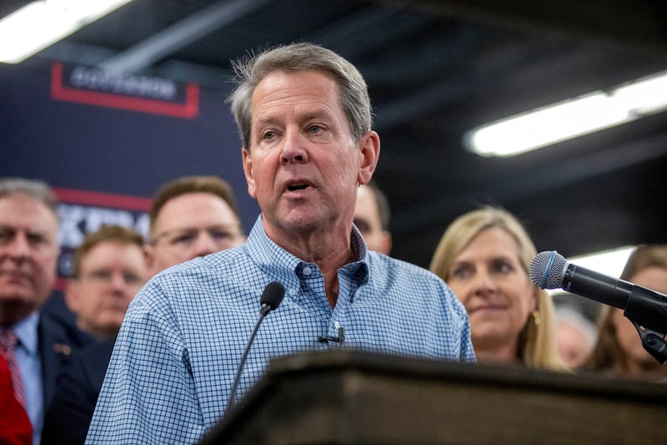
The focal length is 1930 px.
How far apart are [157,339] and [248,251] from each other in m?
0.66

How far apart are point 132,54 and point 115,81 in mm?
7698

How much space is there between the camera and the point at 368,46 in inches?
640

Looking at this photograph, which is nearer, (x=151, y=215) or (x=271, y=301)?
(x=271, y=301)

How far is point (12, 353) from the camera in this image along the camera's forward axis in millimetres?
7359

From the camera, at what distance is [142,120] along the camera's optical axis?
9.04 m

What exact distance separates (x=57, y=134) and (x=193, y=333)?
452cm

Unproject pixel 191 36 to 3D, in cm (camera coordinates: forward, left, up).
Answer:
(1603, 118, 154)

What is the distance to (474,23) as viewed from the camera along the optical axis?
595 inches

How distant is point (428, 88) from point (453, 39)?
2.24m

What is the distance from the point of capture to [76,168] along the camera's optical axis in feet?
28.3

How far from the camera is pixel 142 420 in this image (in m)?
3.97

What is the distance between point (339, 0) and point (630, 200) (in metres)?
9.41

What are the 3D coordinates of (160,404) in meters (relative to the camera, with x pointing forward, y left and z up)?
(4.00, 0.36, -0.38)

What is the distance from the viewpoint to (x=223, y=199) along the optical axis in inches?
309

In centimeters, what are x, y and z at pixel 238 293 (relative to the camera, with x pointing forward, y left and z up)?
(445, 22, -16)

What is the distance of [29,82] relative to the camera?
8.54m

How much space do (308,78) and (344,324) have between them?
2.14 ft

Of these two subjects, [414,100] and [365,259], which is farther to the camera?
[414,100]

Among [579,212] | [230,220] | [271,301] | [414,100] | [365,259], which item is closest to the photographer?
[271,301]

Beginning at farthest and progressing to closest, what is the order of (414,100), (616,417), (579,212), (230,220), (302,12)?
(579,212)
(414,100)
(302,12)
(230,220)
(616,417)

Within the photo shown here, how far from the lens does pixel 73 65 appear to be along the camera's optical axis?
8828 millimetres

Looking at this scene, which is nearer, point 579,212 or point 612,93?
point 612,93
